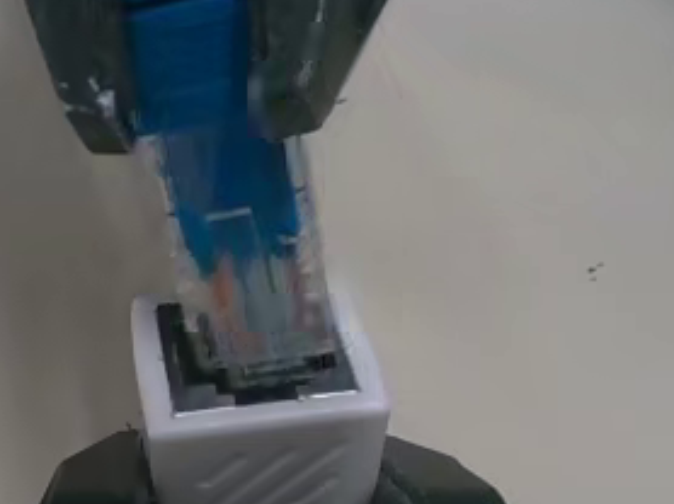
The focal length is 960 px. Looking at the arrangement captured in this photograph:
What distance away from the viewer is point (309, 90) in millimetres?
71

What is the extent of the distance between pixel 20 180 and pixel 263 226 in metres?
0.086

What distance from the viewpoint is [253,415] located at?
0.077 metres

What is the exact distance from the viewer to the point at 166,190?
0.075 meters

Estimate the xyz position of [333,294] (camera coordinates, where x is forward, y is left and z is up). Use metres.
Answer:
(0.087, 0.001, -0.004)

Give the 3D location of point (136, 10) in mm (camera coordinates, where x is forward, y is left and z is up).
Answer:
(70, 15, 17)

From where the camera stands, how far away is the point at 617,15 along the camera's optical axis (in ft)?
0.655

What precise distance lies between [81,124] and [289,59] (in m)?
0.016

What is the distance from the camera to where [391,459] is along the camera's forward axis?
0.087 metres

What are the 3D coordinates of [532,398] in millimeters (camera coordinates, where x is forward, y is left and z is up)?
(124, -24, -19)

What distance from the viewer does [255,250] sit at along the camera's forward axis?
7.6 centimetres

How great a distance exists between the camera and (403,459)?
87mm

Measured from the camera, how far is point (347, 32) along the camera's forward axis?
0.072 metres

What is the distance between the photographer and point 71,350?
122 millimetres
